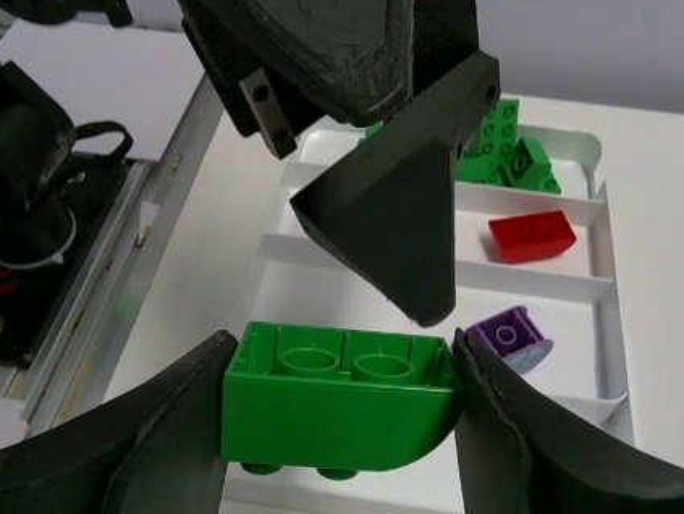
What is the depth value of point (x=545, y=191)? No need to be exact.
Around 54 centimeters
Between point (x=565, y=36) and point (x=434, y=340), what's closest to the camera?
Point (x=434, y=340)
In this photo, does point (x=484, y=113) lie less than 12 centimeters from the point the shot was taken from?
No
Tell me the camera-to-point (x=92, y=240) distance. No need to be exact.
Around 51 centimeters
